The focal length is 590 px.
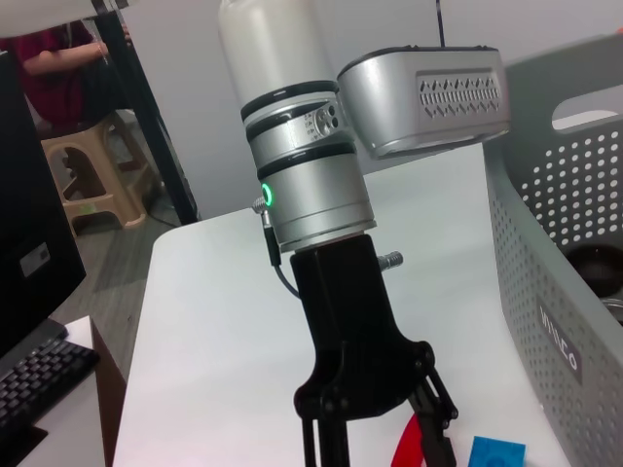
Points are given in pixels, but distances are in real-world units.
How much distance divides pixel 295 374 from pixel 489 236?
0.757 feet

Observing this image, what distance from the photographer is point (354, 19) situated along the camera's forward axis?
29.60 inches

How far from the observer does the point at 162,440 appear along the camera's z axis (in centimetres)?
45.6

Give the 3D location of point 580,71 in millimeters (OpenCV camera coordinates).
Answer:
(182, -115, 413)

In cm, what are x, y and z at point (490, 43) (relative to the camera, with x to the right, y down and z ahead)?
(22.9, -25.7, 78.8)

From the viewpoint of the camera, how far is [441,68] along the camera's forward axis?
29.2 centimetres

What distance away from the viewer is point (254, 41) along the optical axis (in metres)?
0.30

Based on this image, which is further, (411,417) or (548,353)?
(411,417)

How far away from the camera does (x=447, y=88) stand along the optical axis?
29.4 centimetres

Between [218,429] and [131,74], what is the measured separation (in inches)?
32.06

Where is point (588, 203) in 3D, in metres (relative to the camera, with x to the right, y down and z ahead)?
(0.213, -0.026, 0.467)

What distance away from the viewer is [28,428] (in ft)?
2.56

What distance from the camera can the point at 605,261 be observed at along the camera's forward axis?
1.566 ft

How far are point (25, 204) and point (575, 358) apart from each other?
0.71 meters

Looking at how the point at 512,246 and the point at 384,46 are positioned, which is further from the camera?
the point at 384,46

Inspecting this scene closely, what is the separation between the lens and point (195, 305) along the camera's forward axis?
0.59 metres

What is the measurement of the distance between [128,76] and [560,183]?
861mm

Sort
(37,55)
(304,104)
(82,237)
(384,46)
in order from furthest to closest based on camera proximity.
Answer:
(82,237), (37,55), (384,46), (304,104)

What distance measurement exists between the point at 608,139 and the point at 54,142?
85.14 inches

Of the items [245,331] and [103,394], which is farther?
[103,394]

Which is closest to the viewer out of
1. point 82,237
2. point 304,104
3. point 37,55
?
point 304,104

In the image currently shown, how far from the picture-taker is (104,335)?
5.946ft

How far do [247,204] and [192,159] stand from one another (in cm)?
10.3
